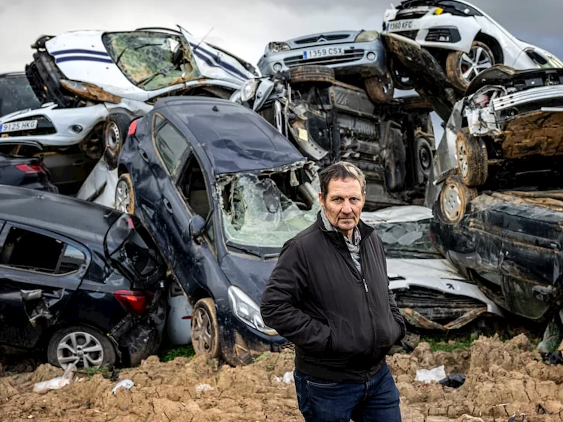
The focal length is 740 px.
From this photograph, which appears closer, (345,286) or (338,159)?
(345,286)

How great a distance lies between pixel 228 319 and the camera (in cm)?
638

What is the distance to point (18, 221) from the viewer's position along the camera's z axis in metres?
7.10

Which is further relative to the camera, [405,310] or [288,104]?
[288,104]

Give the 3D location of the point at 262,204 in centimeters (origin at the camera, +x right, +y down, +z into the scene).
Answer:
(-19, -6, 723)

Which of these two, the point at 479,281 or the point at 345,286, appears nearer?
the point at 345,286

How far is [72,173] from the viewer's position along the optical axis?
429 inches

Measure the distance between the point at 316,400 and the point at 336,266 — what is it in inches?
22.4

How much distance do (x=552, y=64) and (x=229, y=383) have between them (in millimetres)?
7018

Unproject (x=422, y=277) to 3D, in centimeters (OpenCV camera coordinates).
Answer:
(147, 70, 765)

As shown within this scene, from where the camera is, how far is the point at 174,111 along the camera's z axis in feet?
26.1

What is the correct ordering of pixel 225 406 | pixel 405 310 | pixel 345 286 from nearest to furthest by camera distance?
pixel 345 286 → pixel 225 406 → pixel 405 310

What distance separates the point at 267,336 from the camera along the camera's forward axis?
20.5ft

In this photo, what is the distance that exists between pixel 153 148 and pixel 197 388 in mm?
2924

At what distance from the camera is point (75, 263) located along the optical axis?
22.9ft

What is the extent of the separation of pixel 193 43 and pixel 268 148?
4646 mm

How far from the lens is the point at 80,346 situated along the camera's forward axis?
270 inches

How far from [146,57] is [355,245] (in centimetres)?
886

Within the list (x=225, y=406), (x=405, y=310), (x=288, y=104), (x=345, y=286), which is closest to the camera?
(x=345, y=286)

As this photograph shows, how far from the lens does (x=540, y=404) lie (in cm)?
512

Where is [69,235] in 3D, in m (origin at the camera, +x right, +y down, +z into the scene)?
(-2.03, 0.24, 7.10)

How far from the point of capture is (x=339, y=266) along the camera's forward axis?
10.1ft

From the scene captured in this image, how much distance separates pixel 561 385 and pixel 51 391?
4115 mm
